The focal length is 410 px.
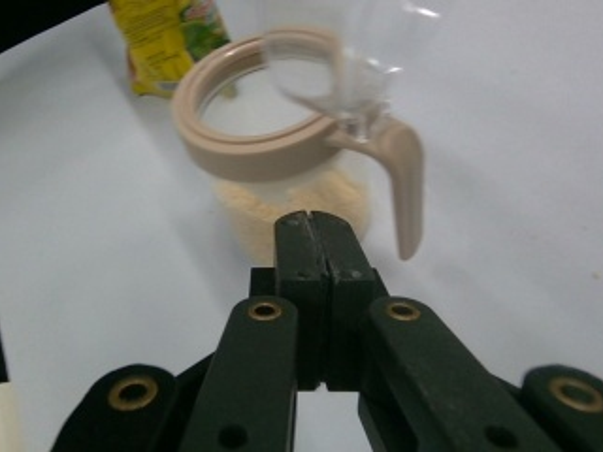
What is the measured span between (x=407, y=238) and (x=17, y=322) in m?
0.226

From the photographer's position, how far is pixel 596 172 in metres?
0.223

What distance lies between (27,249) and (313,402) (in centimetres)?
21.7

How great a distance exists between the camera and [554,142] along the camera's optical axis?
0.785 feet

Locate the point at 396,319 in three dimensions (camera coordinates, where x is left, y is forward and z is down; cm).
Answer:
(-1.6, 7.2, 1.6)

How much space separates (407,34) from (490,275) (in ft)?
0.698

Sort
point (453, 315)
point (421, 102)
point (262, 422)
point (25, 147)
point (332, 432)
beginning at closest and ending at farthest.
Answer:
1. point (262, 422)
2. point (332, 432)
3. point (453, 315)
4. point (421, 102)
5. point (25, 147)

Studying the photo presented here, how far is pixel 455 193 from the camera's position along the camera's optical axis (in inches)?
9.08

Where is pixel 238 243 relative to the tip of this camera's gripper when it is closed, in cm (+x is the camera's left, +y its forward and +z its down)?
(3.9, 12.3, 0.4)

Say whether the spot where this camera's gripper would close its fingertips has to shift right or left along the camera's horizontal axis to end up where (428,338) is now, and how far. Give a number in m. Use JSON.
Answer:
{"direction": "right", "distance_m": 0.018}

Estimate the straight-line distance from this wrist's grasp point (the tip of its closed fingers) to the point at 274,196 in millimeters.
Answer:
57

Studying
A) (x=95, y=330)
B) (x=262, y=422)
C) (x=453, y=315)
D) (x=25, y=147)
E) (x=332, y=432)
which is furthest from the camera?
(x=25, y=147)

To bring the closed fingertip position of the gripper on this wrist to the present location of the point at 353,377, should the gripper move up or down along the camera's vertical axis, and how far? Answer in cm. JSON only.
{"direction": "down", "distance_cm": 2.4}

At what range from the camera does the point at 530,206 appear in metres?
0.218

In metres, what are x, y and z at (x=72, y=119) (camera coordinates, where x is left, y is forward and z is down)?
(0.198, 0.341, -0.092)

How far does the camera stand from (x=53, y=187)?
0.295 m

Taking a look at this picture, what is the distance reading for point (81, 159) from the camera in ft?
1.010

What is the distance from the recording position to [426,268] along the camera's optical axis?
0.208m

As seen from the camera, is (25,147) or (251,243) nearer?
(251,243)

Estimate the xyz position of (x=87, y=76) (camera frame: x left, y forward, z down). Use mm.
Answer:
(204, 376, -143)

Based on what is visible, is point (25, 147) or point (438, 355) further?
point (25, 147)

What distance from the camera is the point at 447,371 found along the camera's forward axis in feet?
0.194

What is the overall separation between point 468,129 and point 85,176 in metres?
0.267

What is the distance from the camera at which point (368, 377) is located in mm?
77

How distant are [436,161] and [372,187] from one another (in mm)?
41

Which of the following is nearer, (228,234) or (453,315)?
(453,315)

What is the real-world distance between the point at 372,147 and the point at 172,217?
0.159m
